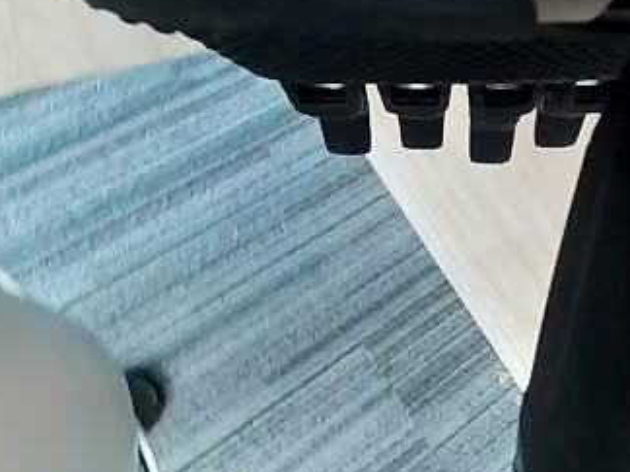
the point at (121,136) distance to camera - 636 millimetres
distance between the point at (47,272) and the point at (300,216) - 235 millimetres
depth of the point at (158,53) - 578 millimetres
